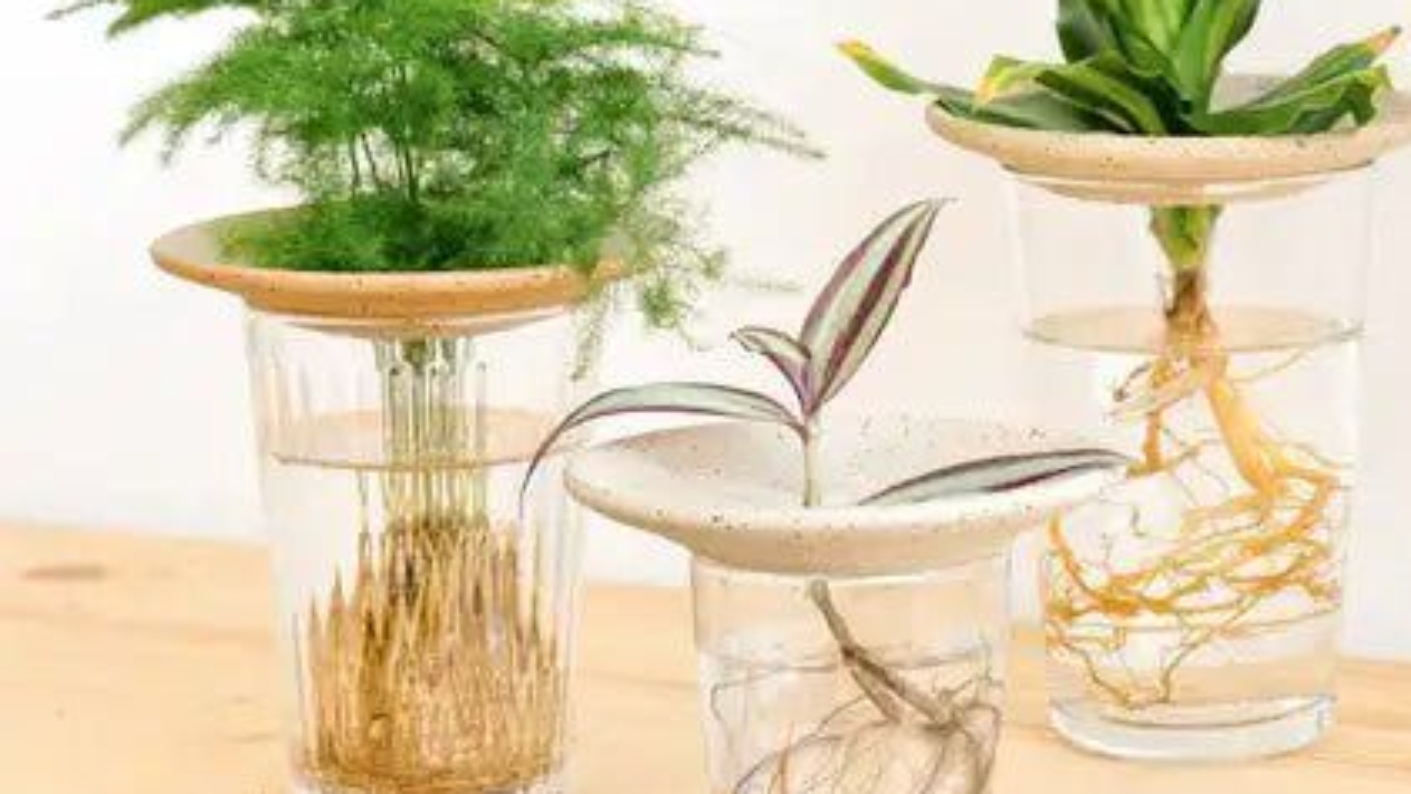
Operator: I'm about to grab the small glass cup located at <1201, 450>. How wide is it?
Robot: about 0.07 m
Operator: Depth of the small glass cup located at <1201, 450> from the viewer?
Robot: about 1.28 m
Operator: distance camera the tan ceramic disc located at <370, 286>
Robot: about 1.22 m
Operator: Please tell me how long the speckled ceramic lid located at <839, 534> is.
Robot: about 0.11 m
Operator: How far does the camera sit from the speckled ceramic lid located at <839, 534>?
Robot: about 1.13 m
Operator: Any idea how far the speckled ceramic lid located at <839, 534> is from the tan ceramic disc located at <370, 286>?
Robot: about 0.15 m
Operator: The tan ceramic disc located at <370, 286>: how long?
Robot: about 0.10 m
